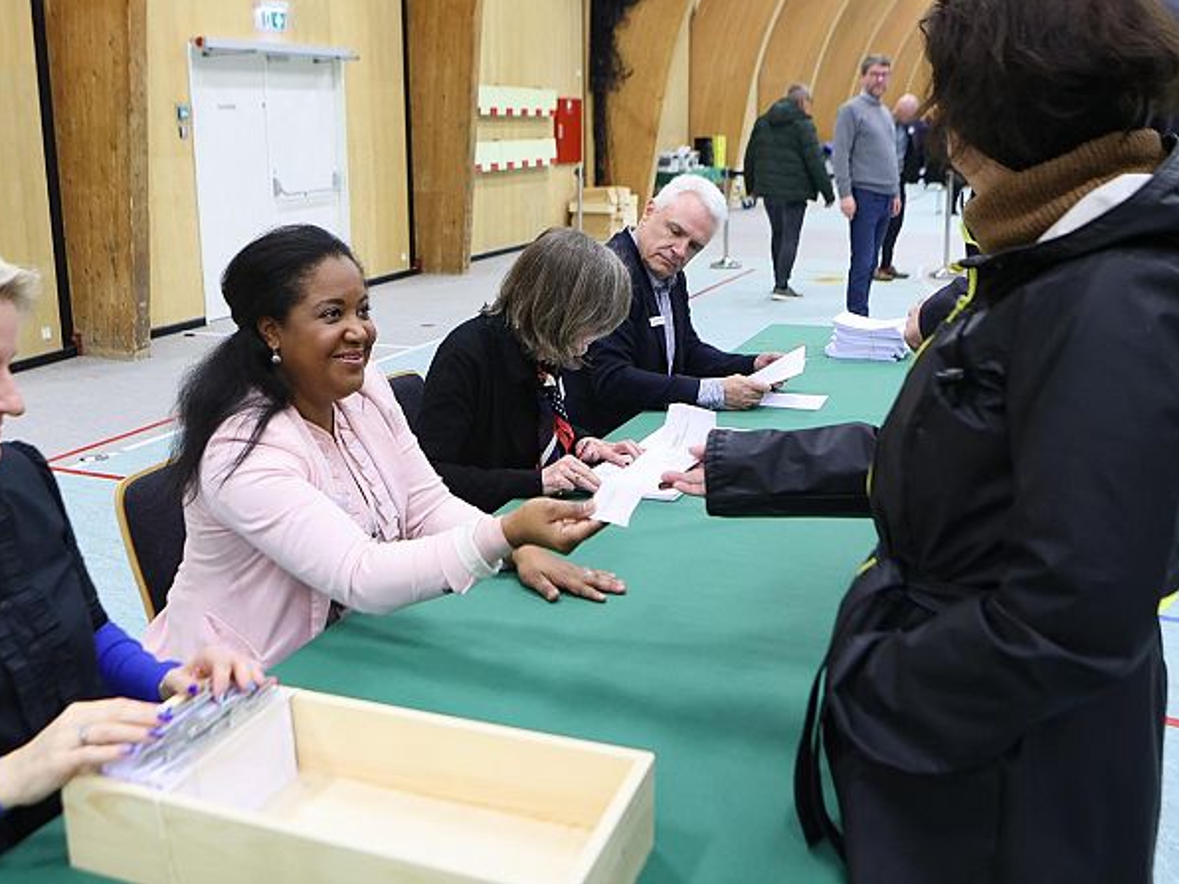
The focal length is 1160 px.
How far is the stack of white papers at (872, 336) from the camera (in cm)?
360.7
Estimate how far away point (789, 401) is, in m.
3.11
